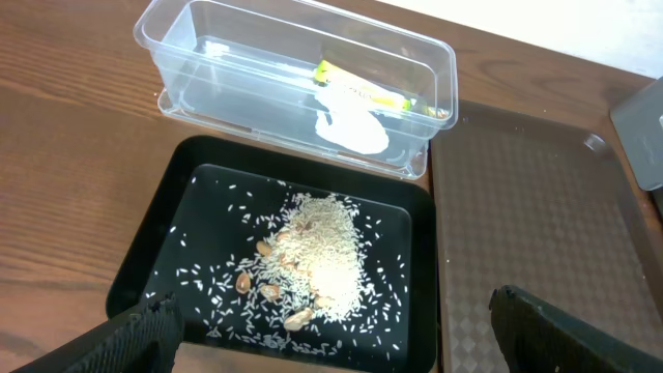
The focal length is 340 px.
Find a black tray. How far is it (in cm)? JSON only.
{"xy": [214, 164], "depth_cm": 36.7}
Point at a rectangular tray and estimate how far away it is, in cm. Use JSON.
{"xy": [544, 229], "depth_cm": 42.0}
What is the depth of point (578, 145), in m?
0.506
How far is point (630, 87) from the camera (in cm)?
61.3
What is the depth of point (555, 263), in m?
0.399
